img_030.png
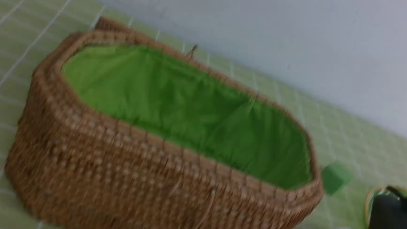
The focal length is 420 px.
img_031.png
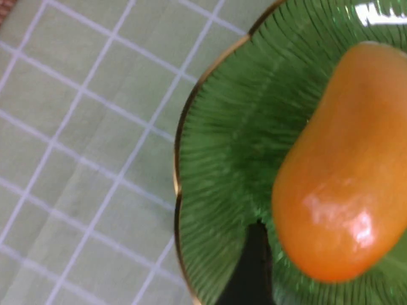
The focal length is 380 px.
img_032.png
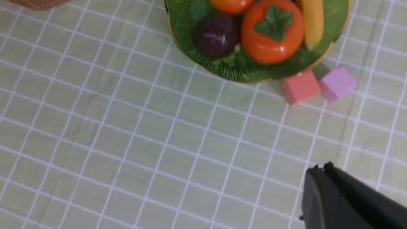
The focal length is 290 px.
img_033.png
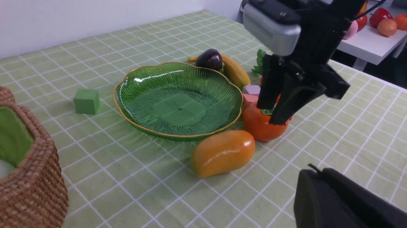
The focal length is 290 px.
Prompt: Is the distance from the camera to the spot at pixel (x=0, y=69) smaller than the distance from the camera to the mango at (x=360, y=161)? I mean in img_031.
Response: no

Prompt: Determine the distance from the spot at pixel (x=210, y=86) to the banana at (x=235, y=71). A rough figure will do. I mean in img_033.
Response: 67 millimeters

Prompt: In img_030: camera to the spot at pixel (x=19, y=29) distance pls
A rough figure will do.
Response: 572 millimeters

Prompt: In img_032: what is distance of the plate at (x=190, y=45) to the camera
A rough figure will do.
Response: 392 millimeters

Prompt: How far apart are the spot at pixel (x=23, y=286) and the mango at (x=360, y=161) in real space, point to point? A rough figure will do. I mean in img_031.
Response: 221 millimeters

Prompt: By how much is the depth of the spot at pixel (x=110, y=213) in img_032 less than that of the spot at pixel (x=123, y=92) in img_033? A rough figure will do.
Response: 169 millimeters

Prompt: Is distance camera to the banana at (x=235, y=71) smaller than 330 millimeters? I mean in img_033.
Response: no

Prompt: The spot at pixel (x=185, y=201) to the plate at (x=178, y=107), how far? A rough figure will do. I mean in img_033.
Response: 237 millimeters

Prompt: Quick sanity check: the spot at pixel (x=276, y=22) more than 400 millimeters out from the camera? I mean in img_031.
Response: no

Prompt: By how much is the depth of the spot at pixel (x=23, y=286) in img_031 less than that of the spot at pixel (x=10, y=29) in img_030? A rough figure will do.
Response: 313 millimeters

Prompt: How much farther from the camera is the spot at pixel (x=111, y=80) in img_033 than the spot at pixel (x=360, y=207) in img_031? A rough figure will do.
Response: 496 millimeters

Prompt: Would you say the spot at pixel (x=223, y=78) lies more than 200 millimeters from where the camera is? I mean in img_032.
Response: yes

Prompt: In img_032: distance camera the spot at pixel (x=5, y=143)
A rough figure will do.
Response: 416 millimeters

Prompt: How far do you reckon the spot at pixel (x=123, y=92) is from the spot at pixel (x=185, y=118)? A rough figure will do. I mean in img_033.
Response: 132 millimeters

